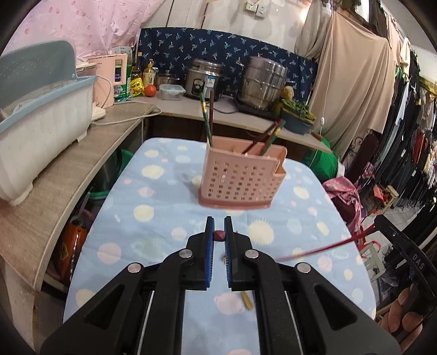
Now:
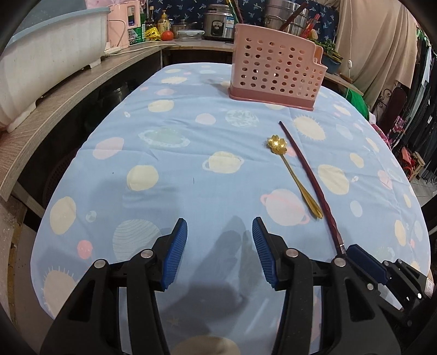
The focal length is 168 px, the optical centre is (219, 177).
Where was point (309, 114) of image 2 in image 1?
[264, 216]
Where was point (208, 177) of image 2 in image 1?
hidden
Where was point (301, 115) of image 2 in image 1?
[256, 220]
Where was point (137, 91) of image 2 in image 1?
[122, 182]
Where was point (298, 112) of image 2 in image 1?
[254, 217]
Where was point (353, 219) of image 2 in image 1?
hidden
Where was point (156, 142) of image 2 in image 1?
[145, 256]
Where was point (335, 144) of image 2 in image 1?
[281, 243]
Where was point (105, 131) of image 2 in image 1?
[102, 233]
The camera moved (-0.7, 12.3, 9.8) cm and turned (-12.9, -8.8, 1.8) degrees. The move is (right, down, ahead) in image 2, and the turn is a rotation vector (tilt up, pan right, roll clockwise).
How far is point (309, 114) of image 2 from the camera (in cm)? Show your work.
Same point in image 1: (264, 216)
Lens distortion: too large to triangulate
Estimated depth ≈ 27.8 cm
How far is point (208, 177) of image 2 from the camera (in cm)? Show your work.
Same point in image 1: hidden, so can't triangulate
Estimated depth ≈ 16.8 cm
